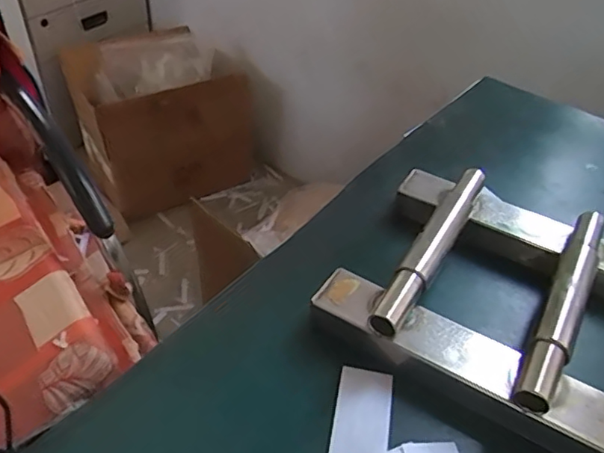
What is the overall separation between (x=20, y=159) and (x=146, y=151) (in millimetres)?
613

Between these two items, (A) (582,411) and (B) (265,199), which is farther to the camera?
(B) (265,199)

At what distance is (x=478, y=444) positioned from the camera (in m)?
0.333

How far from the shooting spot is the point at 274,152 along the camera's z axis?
1.608 m

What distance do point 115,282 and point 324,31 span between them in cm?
83.2

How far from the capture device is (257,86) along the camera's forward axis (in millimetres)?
1469

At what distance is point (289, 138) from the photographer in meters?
1.513

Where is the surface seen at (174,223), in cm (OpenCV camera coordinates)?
(-34.5, -0.9, 149.4)

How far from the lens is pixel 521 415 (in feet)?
1.055

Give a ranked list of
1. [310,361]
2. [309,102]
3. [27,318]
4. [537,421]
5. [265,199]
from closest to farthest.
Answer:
[537,421] < [310,361] < [27,318] < [309,102] < [265,199]

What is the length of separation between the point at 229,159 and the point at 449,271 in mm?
1101

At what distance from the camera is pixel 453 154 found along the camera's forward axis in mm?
544

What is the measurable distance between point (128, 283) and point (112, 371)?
11.7 cm

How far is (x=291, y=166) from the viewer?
1.577m

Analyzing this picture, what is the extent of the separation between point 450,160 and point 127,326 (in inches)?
15.79

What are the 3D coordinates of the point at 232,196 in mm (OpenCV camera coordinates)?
(-195, -86, 1553)

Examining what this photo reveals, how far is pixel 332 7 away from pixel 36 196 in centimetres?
75.8

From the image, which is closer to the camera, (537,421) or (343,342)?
(537,421)

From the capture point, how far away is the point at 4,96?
71.2cm

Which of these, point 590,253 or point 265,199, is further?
point 265,199

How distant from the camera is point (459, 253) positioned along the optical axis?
44.3cm

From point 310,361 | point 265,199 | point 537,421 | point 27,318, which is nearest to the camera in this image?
point 537,421

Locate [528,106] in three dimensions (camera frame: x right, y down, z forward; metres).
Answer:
(0.252, -0.134, 0.614)
